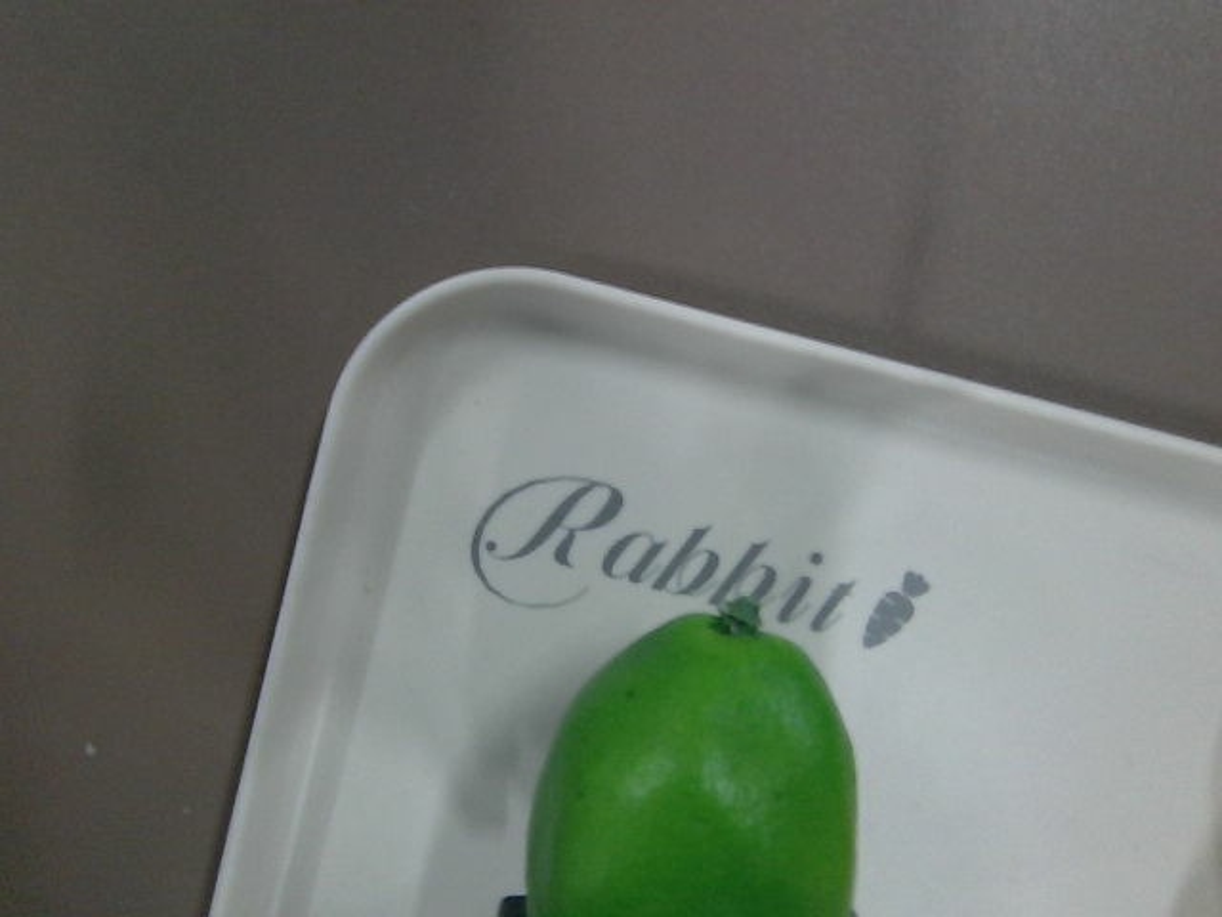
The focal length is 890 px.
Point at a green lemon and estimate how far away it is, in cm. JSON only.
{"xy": [697, 791], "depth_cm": 13.0}
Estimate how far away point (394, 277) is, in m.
0.172
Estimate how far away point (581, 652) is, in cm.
17.4
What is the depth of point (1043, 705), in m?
0.173
